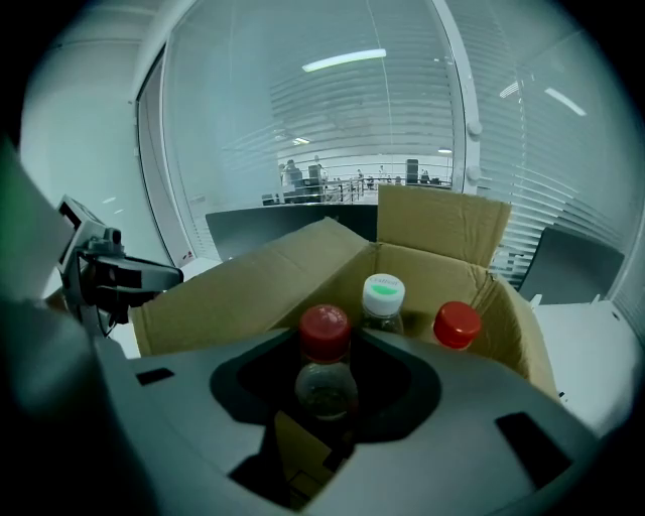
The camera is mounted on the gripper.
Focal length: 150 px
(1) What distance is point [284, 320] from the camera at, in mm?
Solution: 123
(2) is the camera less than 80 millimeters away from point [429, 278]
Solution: No.
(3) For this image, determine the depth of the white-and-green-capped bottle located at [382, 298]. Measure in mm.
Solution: 108
